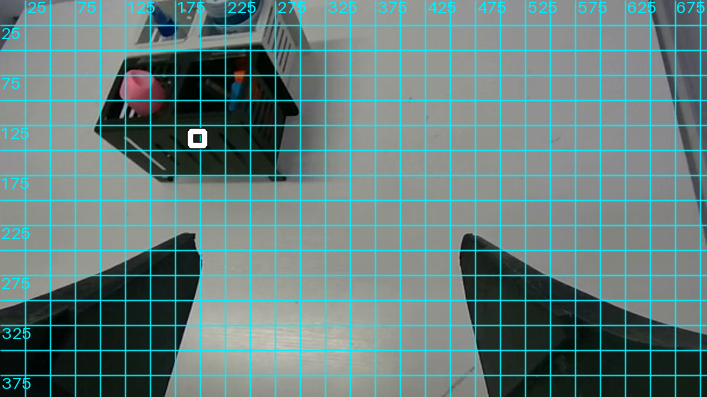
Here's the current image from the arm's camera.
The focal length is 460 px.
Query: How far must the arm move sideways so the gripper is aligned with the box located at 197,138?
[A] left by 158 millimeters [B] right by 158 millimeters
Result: [A] left by 158 millimeters
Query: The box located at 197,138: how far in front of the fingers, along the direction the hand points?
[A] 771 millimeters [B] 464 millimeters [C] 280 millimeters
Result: [C] 280 millimeters
